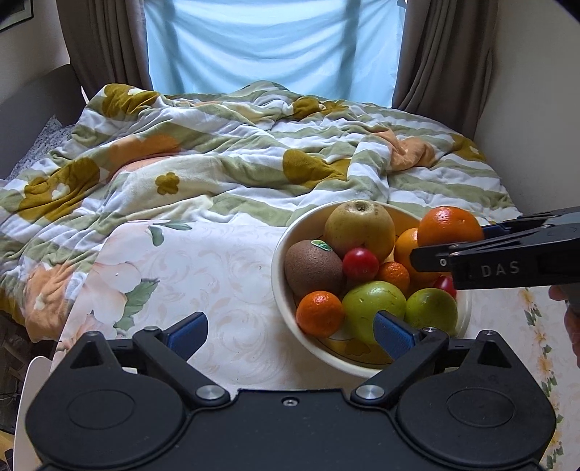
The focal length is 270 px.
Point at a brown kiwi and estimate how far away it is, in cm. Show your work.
Pixel: (313, 267)
Edges: (285, 271), (341, 266)
Apparent size = sqrt((341 - 285)^2 + (271 - 266)^2) = 56 px
True size ≈ 4.9 cm
Distance = focal length * true size / apparent size = 270 * 4.9 / 56 = 23.6 cm
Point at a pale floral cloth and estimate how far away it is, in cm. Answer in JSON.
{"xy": [156, 272], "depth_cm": 27.3}
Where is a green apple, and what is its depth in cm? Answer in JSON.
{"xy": [361, 303], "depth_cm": 20.2}
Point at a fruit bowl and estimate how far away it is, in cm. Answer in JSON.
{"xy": [307, 228], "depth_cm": 28.0}
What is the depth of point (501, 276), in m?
0.10
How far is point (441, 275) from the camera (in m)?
0.24
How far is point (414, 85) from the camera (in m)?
1.02
